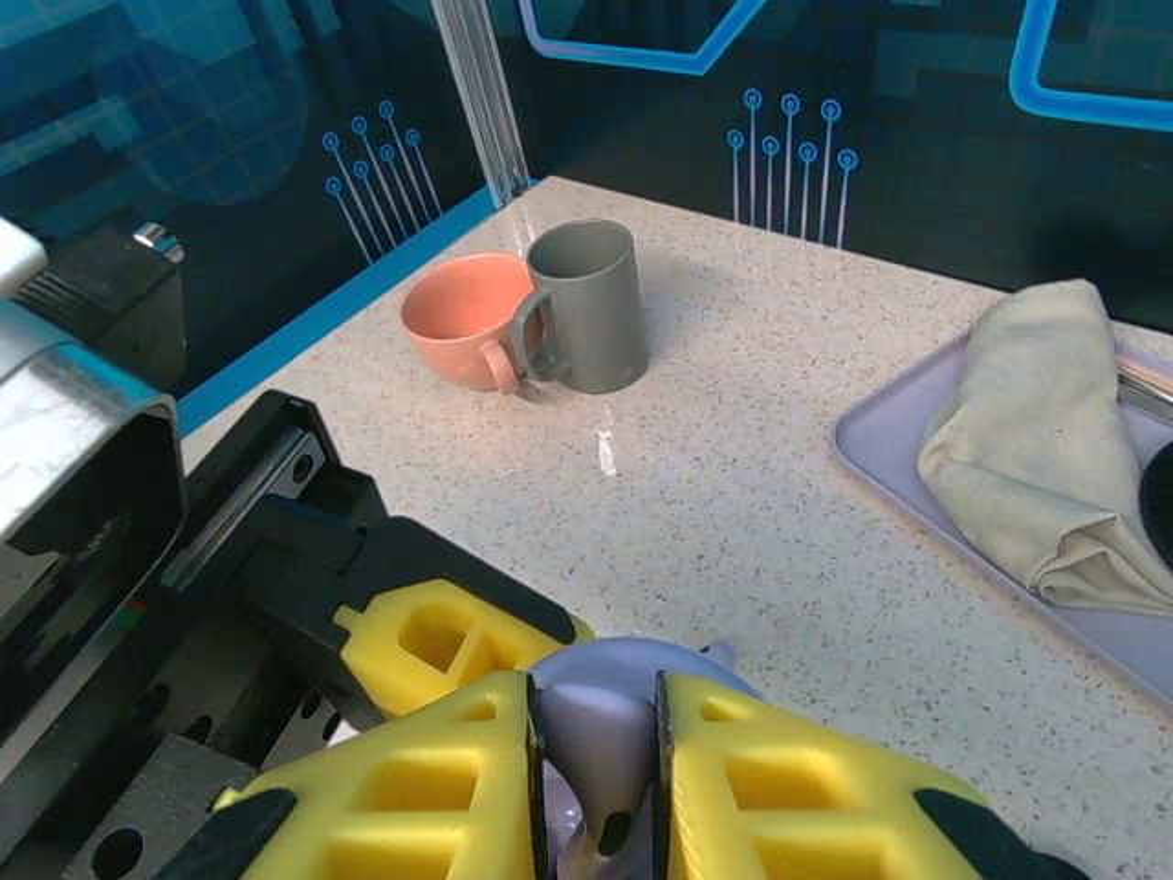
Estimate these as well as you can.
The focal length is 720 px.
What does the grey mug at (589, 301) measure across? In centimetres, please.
9.7 centimetres.

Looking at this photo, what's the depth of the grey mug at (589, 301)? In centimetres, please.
51.5 centimetres.

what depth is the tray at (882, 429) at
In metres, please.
0.504 metres.

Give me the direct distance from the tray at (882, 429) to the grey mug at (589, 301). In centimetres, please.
22.7 centimetres.

